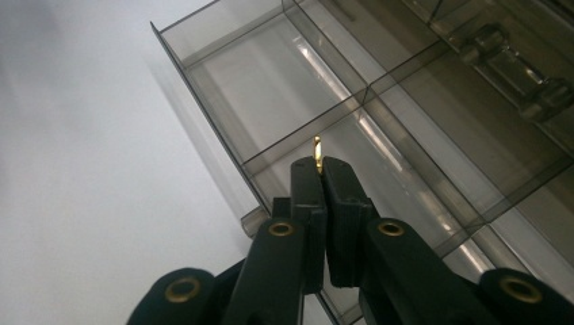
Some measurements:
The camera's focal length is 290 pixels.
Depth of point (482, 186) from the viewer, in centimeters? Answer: 13.0cm
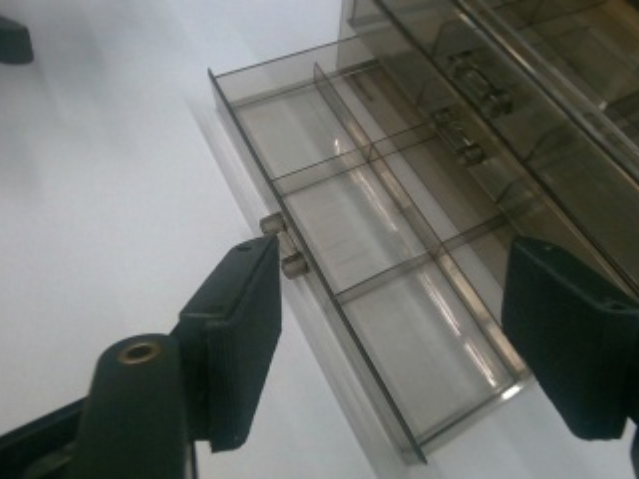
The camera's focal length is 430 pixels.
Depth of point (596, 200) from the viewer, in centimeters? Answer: 15.7cm
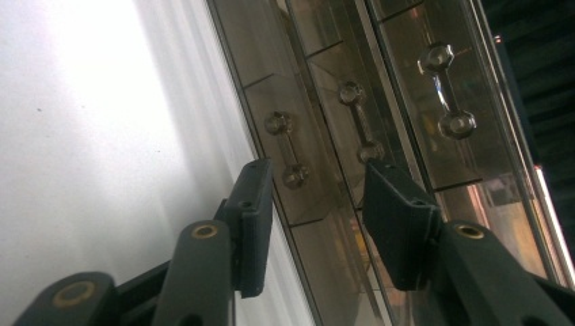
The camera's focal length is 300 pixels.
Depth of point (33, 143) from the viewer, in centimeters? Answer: 6.2cm
